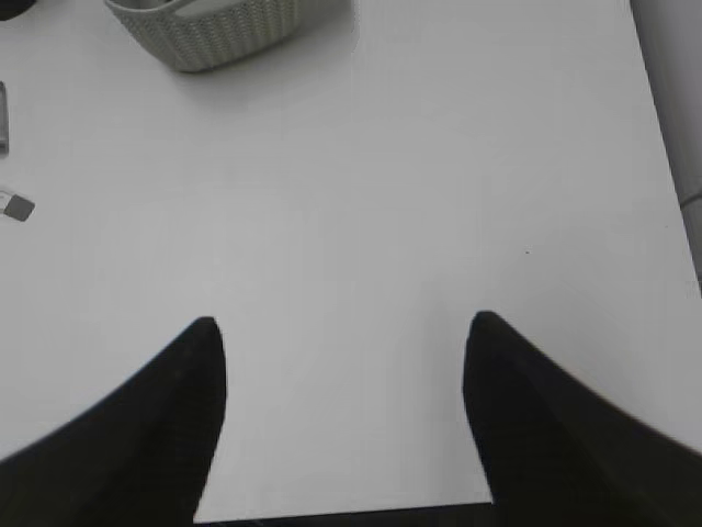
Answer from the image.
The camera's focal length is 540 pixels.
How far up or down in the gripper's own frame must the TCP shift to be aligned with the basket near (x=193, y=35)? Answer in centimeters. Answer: up by 5.0
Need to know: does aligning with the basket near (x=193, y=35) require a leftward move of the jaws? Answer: Yes.
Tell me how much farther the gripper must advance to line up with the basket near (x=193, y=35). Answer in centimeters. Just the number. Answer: 28.9
